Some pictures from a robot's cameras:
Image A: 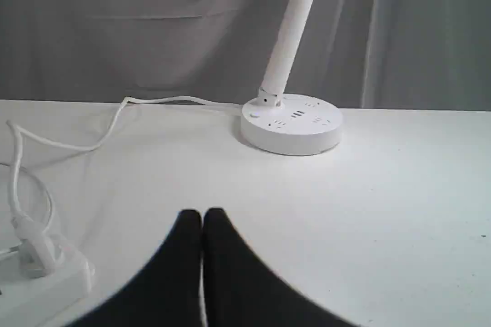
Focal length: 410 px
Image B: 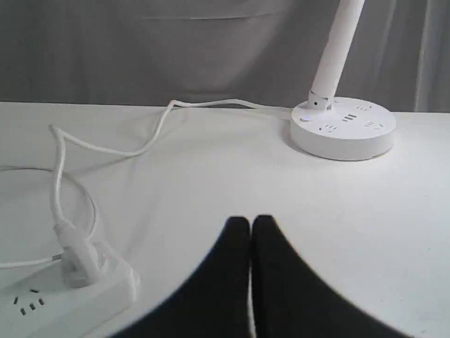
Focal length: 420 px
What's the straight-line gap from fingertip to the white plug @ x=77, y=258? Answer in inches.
The gap is 10.0 inches.
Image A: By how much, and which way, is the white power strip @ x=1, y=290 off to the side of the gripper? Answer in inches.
Should be 5.8 inches to the left.
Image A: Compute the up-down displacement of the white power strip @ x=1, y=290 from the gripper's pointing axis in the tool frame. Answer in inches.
About 5.6 inches down.
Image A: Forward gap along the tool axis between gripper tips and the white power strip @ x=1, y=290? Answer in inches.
5.9 inches in the pointing direction.
